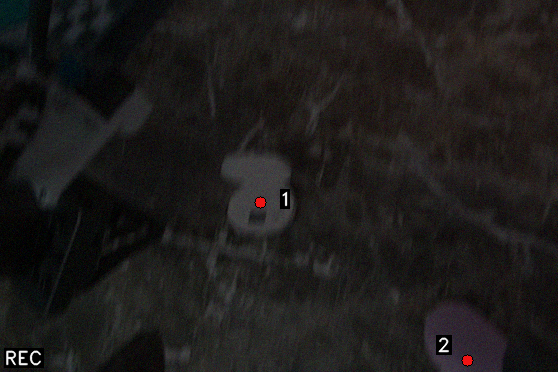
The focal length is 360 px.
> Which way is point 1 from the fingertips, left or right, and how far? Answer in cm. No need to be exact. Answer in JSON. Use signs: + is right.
{"right_cm": -6}
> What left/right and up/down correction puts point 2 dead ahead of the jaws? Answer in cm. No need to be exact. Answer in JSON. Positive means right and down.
{"right_cm": 8, "down_cm": 12}
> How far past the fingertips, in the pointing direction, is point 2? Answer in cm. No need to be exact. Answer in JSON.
{"value_cm": 8}
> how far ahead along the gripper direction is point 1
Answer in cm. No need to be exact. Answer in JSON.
{"value_cm": 19}
